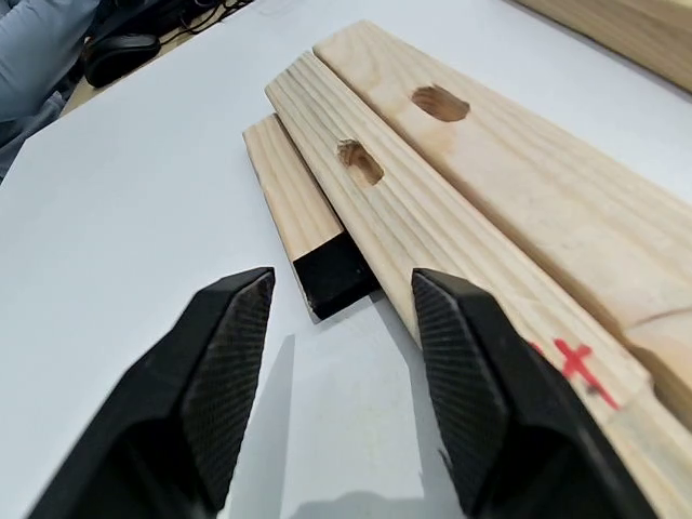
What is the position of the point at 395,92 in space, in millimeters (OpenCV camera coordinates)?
(27, -90, 168)

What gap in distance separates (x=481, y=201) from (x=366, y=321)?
0.204 feet

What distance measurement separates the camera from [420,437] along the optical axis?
103 millimetres

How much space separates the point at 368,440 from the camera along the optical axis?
10.7cm

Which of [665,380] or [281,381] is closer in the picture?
[665,380]

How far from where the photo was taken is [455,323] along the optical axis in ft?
0.221

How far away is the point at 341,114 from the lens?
0.171 meters

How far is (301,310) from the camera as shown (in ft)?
0.468

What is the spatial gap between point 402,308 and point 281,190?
0.322 ft

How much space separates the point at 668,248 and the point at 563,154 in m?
0.045

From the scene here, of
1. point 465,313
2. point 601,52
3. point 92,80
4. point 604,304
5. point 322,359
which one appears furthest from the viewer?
point 92,80

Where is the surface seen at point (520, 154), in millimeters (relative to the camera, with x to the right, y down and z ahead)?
(66, -42, 123)

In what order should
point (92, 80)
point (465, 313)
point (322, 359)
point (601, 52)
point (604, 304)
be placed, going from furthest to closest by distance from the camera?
point (92, 80) → point (601, 52) → point (322, 359) → point (604, 304) → point (465, 313)

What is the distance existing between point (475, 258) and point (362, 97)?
0.395ft

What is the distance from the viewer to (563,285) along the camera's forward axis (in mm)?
95

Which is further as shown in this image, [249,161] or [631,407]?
[249,161]

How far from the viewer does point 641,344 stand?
0.263 feet

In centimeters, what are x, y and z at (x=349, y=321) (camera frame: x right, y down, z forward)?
(0.3, 2.2, 13.2)

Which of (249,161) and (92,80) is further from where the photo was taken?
(92,80)

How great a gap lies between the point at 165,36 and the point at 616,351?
62.3 cm

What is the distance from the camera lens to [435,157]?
13.7cm

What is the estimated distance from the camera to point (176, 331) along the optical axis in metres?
0.064
